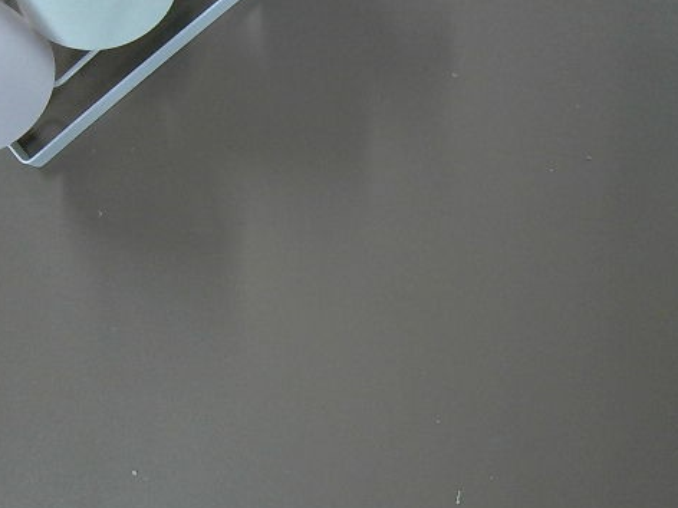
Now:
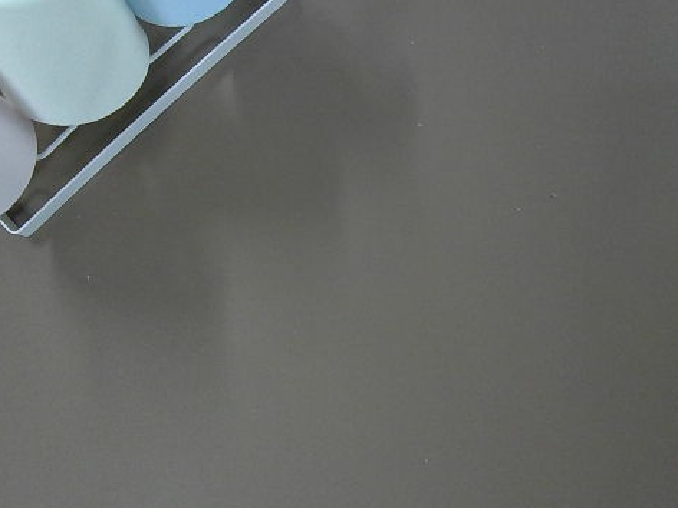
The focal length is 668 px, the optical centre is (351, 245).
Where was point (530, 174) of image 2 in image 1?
[567, 134]
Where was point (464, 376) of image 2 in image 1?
[483, 339]
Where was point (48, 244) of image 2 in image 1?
[59, 177]
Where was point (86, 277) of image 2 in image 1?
[99, 213]
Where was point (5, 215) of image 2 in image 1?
[16, 144]
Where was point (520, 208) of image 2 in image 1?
[554, 170]
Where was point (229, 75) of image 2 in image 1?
[257, 9]
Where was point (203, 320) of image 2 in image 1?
[217, 265]
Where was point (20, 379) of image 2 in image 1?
[27, 314]
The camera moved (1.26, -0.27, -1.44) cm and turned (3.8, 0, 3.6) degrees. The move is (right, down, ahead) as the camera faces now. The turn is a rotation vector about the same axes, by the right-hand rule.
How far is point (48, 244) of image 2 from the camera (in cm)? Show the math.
In image 1: (59, 177)
Lens distortion: small
Without the rotation = (59, 177) rotated by (-3.8, 0, -3.6) degrees = (58, 240)
Parallax in x = 58 - 48 = 10 px
Pixels from centre = 58 - 351 = -293 px
Depth = (focal length * move right - pixels from centre * move ahead) / parallax = (668 * 1.26 - (-293) * (-1.44)) / 10 = (841.68 - 421.92) / 10 = 419.76 / 10 = 42.0 cm
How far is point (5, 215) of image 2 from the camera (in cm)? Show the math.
In image 1: (16, 144)
Lens distortion: small
Without the rotation = (16, 144) rotated by (-3.8, 0, -3.6) degrees = (14, 210)
Parallax in x = 14 - 5 = 9 px, too small to triangulate
Estimated depth ~ 41.5 cm
